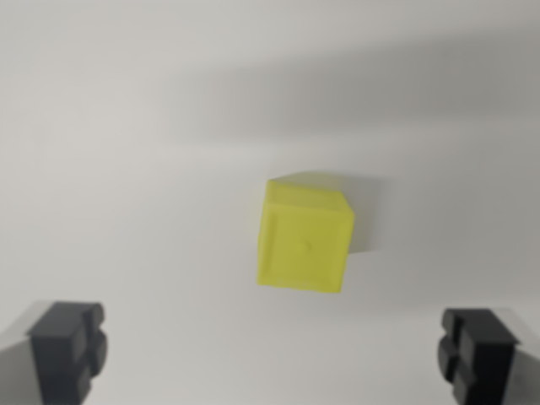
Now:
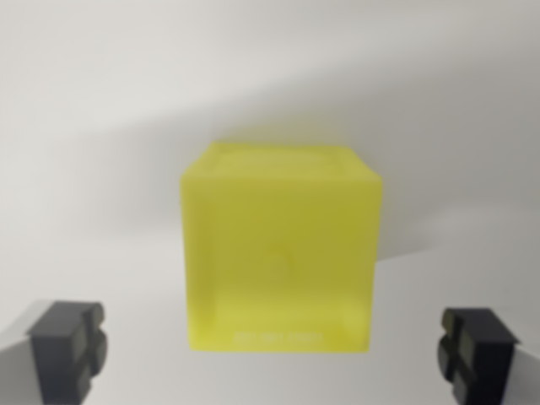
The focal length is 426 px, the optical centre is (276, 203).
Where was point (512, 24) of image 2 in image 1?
[430, 139]
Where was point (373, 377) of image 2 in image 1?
[339, 320]
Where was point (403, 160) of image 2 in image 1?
[369, 200]
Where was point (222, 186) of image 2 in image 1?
[284, 209]
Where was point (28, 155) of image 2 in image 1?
[167, 175]
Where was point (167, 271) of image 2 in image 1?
[232, 246]
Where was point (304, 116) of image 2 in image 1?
[319, 171]
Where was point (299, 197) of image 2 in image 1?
[317, 217]
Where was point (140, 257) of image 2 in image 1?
[218, 237]
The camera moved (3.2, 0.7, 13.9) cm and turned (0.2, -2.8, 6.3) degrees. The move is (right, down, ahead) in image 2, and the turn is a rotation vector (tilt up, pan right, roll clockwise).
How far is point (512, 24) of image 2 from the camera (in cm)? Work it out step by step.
In image 1: (430, 139)
Lens distortion: small
With the camera's turn undone = (430, 139) rotated by (-0.2, 2.8, -6.3) degrees = (446, 121)
Shift in y = 121 - 24 = 97 px
Pixels from centre = 121 - 203 = -82 px
Depth = (focal length * move down - pixels from centre * move ahead) / shift = (426 * 0.7 - (-82) * 13.9) / 97 = (298.2 - (-1139.8)) / 97 = 1438 / 97 = 14.8 cm
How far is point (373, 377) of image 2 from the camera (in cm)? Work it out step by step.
In image 1: (339, 320)
Lens distortion: small
With the camera's turn undone = (339, 320) rotated by (-0.2, 2.8, -6.3) degrees = (373, 314)
Shift in y = 314 - 377 = -63 px
Pixels from centre = 314 - 203 = 111 px
Depth = (focal length * move down - pixels from centre * move ahead) / shift = (426 * 0.7 - 111 * 13.9) / (-63) = (298.2 - 1542.9) / (-63) = -1244.7 / (-63) = 19.8 cm
